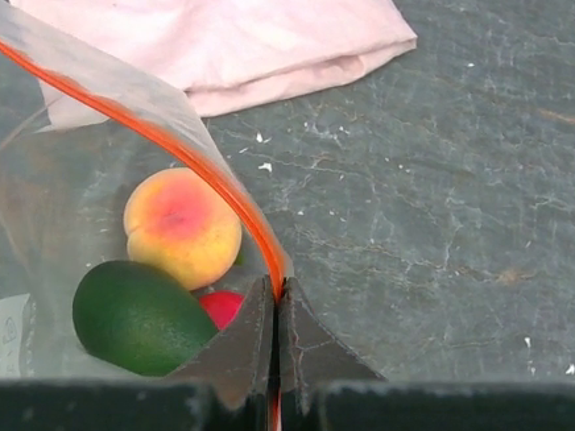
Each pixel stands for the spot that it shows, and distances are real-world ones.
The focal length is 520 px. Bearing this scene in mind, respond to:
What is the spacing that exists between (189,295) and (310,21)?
0.252 m

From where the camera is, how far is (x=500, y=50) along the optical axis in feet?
1.637

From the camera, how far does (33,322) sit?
1.146 ft

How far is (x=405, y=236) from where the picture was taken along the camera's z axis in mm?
431

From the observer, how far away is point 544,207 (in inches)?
18.55

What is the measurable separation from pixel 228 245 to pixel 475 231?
232mm

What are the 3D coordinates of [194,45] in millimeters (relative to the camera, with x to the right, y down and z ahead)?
(-71, -130, 394)

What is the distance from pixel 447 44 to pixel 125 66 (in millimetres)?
294

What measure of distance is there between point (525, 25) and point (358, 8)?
0.193 metres

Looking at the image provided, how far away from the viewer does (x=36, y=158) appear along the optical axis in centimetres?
37.5

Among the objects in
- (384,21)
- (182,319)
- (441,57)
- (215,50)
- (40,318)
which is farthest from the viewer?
(441,57)

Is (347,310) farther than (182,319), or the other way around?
(347,310)

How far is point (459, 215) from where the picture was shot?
0.448 metres

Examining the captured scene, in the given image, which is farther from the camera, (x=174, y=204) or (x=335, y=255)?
(x=335, y=255)

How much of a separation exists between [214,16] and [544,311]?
1.220ft

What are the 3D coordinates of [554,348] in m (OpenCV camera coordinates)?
(0.231, 0.115, 0.441)

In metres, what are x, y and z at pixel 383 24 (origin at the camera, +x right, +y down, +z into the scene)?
(0.082, -0.164, 0.443)

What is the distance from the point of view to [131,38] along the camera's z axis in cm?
40.1

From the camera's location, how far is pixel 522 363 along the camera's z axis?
431 millimetres

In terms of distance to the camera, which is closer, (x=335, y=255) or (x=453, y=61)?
(x=335, y=255)

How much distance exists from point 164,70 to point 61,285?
0.572ft

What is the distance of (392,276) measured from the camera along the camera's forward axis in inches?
16.56

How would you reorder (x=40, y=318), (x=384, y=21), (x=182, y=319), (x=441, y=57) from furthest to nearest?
(x=441, y=57) → (x=384, y=21) → (x=40, y=318) → (x=182, y=319)
